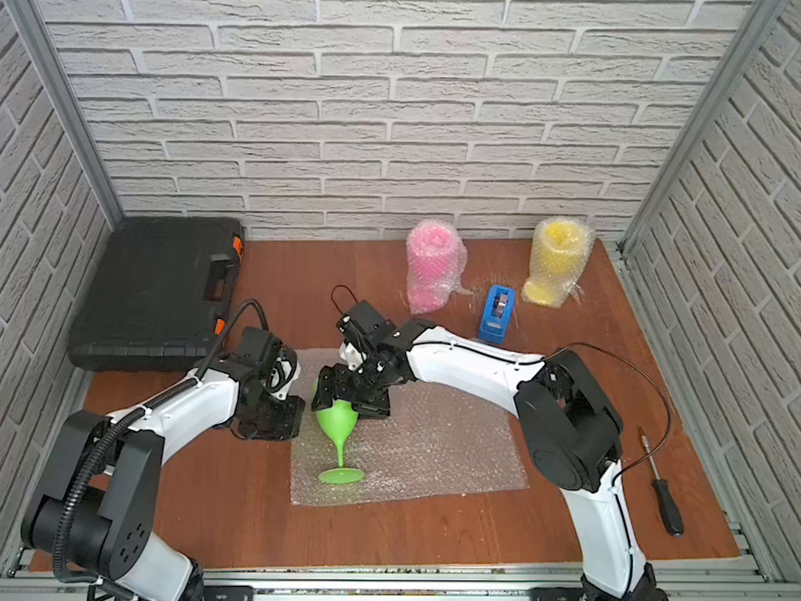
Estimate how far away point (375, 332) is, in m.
0.77
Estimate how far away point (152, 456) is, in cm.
45.9
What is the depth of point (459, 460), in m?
0.90
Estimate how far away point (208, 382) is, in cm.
62.7
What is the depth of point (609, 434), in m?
0.57
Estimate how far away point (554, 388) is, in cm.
59.1
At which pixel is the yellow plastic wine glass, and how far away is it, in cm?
(556, 258), 99.2 cm
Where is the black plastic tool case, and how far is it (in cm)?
(155, 297), 103.0 cm
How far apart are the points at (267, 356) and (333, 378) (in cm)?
13.3
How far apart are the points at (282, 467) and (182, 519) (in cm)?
17.5
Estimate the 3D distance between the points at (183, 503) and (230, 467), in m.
0.09
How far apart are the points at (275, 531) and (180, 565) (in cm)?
22.0
